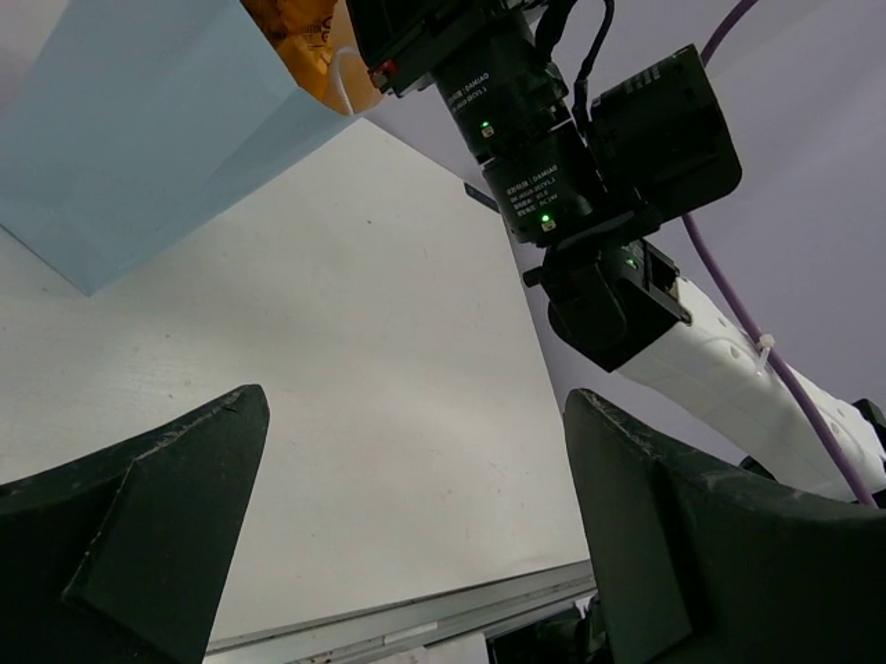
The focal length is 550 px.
How far ahead of the fingertips, in the direction they point, is the pale blue bag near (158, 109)?
Answer: roughly 22 cm
From the wrist camera, does the pale blue bag show up left or right of the gripper?
Answer: left
